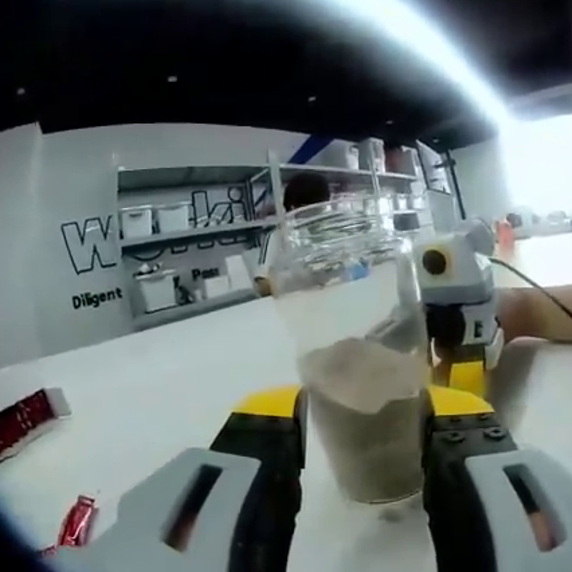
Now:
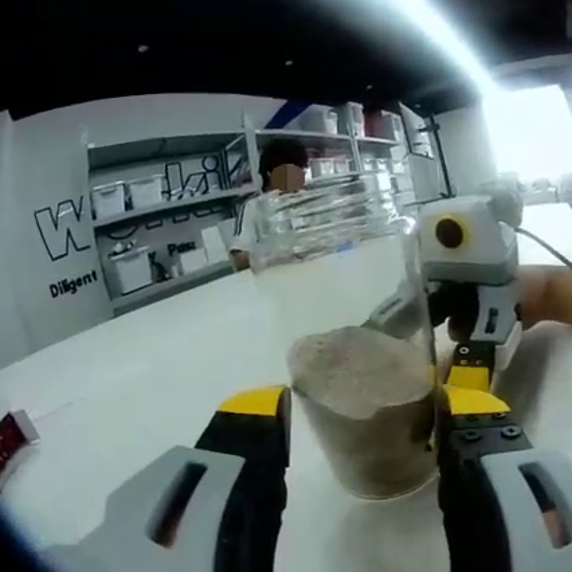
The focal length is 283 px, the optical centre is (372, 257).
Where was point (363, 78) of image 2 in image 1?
[382, 113]
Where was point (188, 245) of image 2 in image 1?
[212, 271]
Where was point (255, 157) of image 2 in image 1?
[279, 191]
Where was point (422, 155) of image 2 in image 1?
[439, 190]
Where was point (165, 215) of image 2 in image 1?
[191, 241]
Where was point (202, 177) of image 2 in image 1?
[227, 207]
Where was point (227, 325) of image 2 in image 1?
[254, 340]
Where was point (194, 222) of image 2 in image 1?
[218, 249]
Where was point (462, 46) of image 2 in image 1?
[477, 80]
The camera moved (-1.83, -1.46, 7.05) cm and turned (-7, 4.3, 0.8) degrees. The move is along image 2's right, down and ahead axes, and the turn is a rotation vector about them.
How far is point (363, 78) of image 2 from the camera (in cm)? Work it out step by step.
Same point in image 1: (382, 113)
Lens distortion: too large to triangulate
Depth by eye ≈ 351.6 cm
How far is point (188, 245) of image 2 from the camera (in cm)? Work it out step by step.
Same point in image 1: (212, 271)
Lens distortion: too large to triangulate
Depth by eye ≈ 229.6 cm
